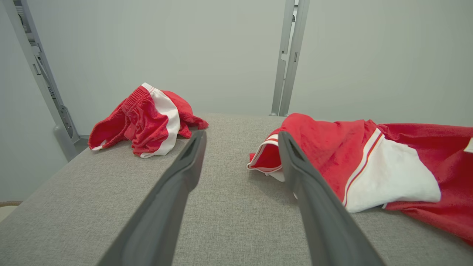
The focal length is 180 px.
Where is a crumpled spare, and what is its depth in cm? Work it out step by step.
Location: (148, 118)
Edges: (120, 103), (165, 154)
Apparent size = √((165 − 120)² + (154 − 103)²) = 68 px
Actual size ≈ 10.9 cm
Depth = focal length × actual size / apparent size = 180 × 10.9 / 68 = 28.9 cm
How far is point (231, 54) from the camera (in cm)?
71.2
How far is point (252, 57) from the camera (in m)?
0.715
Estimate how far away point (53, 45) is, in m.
0.710
